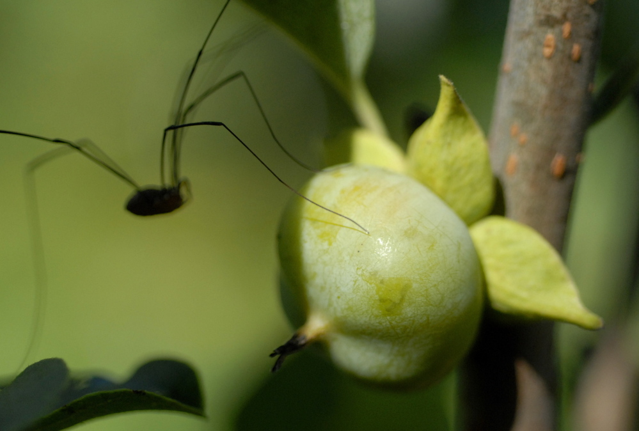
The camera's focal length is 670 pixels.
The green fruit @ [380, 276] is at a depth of 2.6 in.
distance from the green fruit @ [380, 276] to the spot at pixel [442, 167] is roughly 0.6 in
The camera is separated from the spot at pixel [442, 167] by 2.9 in.
